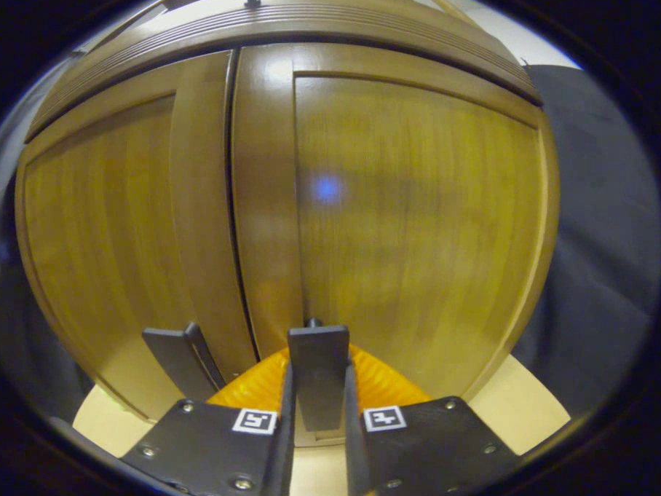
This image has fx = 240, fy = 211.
Which one is less deep in the scene, pixel (167,336) or pixel (511,204)?
(A) pixel (167,336)
(B) pixel (511,204)
Answer: A
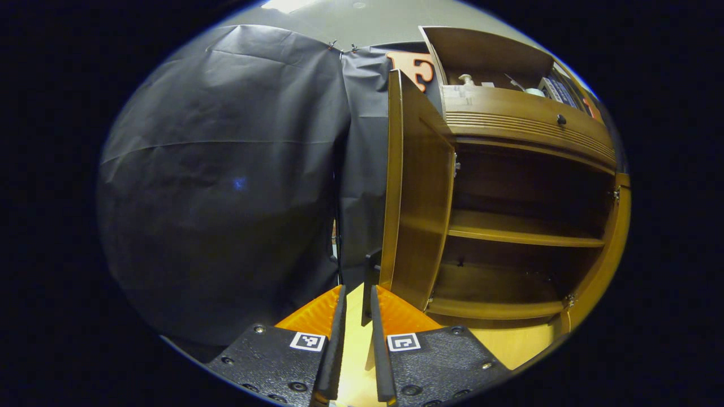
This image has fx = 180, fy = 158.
Which one is less deep in the scene, pixel (487,193) or pixel (272,91)?
(A) pixel (272,91)
(B) pixel (487,193)
Answer: A
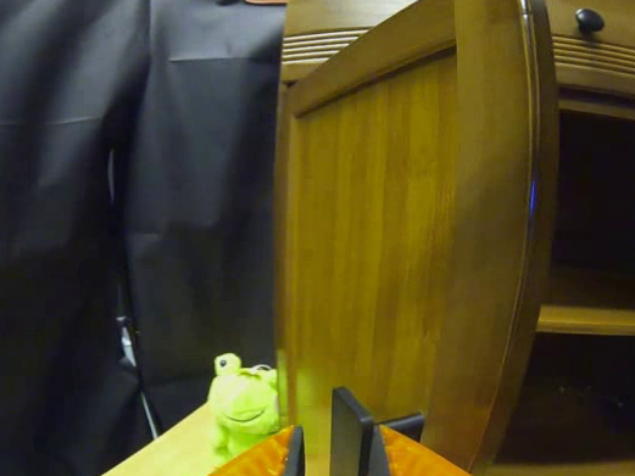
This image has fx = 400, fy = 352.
Which one is less deep in the scene, pixel (290,251) or pixel (40,177)?
(A) pixel (40,177)
(B) pixel (290,251)
Answer: B
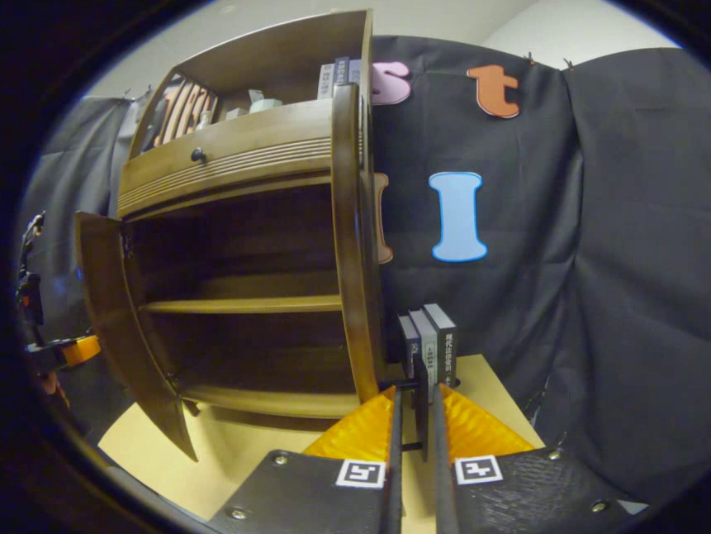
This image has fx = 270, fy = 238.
Which one is less deep in the scene, pixel (243,219) or pixel (473,426)?
(A) pixel (473,426)
(B) pixel (243,219)
Answer: A
